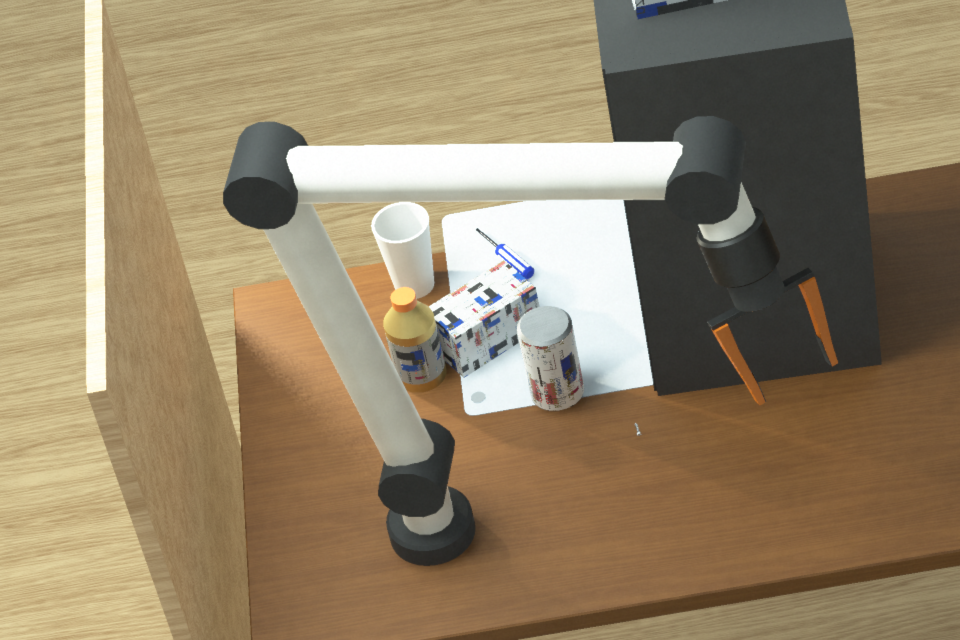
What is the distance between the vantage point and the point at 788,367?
3770 millimetres

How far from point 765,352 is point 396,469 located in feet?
1.602

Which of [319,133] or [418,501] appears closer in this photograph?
[418,501]

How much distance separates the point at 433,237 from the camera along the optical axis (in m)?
5.228

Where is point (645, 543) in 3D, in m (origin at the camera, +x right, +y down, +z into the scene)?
(0.191, 0.258, 3.639)

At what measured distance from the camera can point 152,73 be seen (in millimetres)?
5630

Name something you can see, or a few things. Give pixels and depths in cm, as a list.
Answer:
- screwdriver (510, 257): 397.2 cm
- bottle (414, 342): 379.6 cm

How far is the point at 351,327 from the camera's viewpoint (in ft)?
11.227

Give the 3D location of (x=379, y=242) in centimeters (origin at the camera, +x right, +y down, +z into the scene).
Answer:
(-12.4, -9.6, 390.6)

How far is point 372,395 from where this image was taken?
348.9 centimetres

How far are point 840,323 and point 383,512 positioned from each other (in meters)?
0.584

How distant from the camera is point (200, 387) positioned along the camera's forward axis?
3965 millimetres

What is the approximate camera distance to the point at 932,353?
3777 millimetres

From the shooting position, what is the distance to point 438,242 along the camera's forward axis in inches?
205.43

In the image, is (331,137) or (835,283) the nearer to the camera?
(835,283)

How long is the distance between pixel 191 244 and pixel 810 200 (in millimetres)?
1929

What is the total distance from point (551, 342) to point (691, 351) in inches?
6.65
